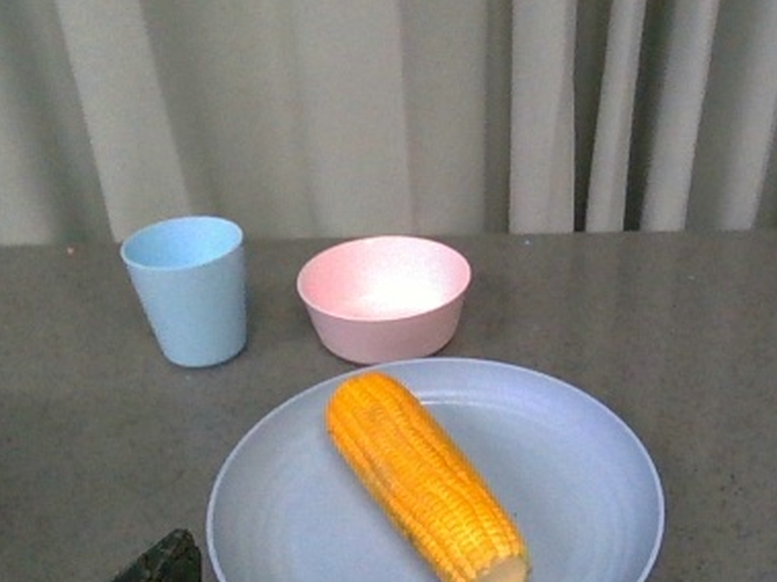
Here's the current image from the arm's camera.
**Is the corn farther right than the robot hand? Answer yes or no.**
no

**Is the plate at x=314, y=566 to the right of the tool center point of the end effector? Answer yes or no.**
no

